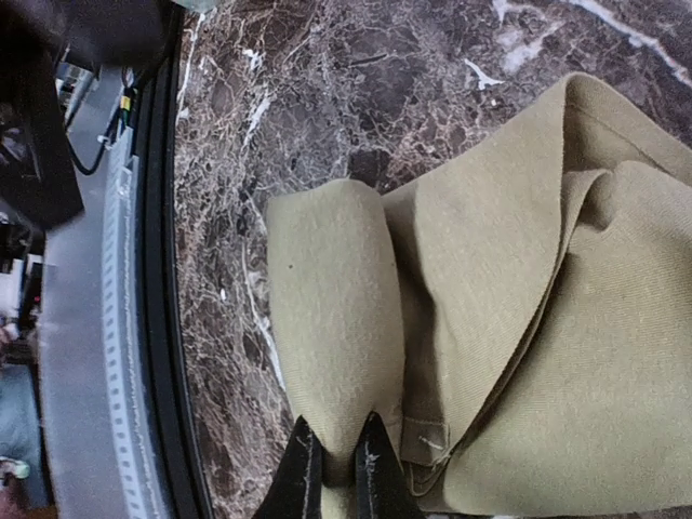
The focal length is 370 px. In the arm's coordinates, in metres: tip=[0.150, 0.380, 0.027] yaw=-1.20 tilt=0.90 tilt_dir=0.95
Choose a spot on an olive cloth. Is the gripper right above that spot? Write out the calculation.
Olive cloth: pixel (498, 303)
Going straight down, the gripper lands at: (371, 436)
Gap right in the image ≈ 0.045 m
Gap up in the image ≈ 0.036 m
Image right, in the arm's axes = (cos(yaw), sin(yaw)) = (cos(-1.20), sin(-1.20)) = (0.362, -0.932)
Image up, in the arm's axes = (-sin(yaw), cos(yaw)) = (0.932, 0.362)
Move = gap right × image right + gap up × image up = 0.045 × (0.362, -0.932) + 0.036 × (0.932, 0.362) = (0.050, -0.029) m
Target = tip + move = (0.150, 0.380) + (0.050, -0.029) = (0.200, 0.351) m
Length of the move = √(0.050² + (-0.029)²) = 0.058 m
Lined up (within 0.02 m)? 0.058 ≥ 0.02, so no
